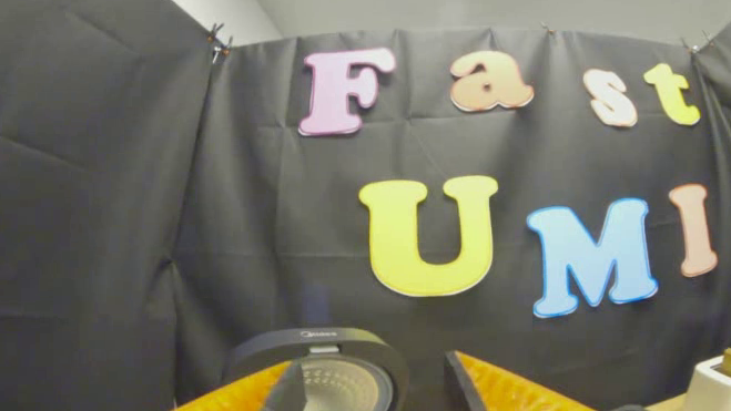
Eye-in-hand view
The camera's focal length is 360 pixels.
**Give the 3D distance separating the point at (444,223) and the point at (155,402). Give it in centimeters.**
96.2 cm

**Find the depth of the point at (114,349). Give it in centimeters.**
63.7 cm

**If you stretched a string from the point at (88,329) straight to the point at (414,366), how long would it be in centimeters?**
78.4 cm

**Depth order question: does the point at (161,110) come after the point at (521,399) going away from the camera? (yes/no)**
Yes

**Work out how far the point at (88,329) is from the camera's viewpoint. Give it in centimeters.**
58.3 cm

